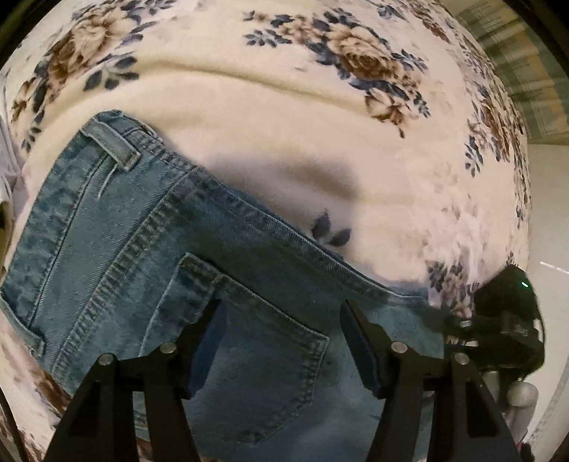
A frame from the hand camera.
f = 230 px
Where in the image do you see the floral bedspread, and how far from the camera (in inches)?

column 280, row 139, 7 in

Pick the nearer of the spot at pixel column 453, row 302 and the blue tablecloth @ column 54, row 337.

I can't find the blue tablecloth in this picture.

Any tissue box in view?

nope

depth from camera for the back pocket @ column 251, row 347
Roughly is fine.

Around 6 in.

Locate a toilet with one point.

No toilet in view, so I can't say.

